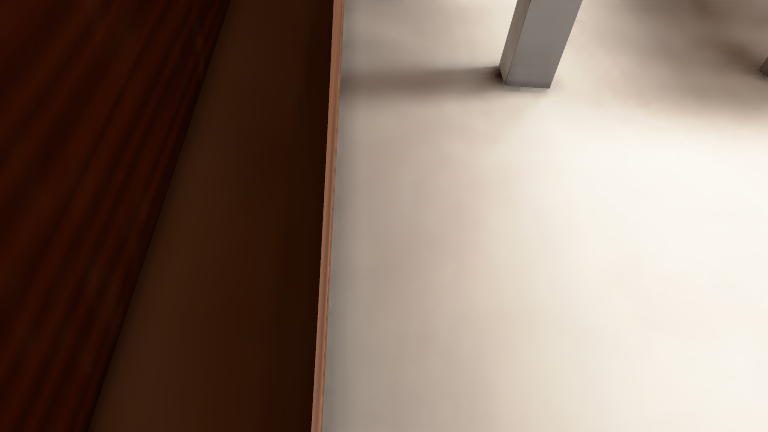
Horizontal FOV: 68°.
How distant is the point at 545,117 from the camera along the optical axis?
1.155m

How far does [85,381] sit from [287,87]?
67.8cm

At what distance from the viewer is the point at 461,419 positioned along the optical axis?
708 millimetres

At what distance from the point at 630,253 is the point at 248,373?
62.4 cm

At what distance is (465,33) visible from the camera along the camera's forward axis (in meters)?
1.350

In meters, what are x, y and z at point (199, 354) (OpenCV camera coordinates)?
(-0.237, 0.178, 0.732)

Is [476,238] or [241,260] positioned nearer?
[241,260]

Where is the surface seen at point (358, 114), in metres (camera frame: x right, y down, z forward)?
(-0.049, -0.196, 1.100)

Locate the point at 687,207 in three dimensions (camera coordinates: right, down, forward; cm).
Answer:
(54.2, -1.5, 101.5)

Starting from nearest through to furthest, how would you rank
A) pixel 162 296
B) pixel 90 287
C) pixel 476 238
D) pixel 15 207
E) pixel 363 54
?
1. pixel 15 207
2. pixel 90 287
3. pixel 162 296
4. pixel 476 238
5. pixel 363 54

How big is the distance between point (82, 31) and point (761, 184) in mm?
1148

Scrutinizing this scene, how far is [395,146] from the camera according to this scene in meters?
1.047

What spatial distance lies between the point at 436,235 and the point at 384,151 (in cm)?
21.1

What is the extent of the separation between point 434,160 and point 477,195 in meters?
0.108

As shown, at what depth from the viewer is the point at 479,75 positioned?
123.5 cm

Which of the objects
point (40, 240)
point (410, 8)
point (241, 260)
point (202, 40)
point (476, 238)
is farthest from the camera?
point (410, 8)

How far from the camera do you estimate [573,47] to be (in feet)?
4.452

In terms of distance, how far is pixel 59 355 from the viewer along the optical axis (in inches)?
22.81

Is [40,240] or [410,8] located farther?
[410,8]

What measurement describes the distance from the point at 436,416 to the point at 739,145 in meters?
0.889

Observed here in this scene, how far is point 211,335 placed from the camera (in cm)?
75.1

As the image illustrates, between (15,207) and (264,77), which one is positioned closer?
(15,207)

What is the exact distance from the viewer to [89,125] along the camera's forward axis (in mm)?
621
